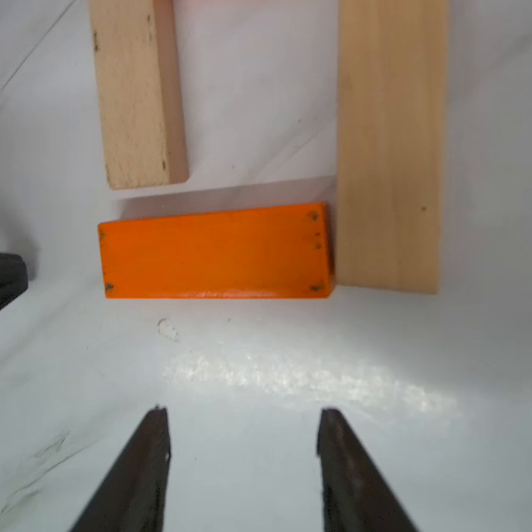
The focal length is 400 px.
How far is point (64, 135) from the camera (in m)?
0.18
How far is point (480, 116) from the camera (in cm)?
12.2
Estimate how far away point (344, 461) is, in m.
0.08
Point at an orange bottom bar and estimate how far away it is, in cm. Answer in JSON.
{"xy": [217, 250], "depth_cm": 14.2}
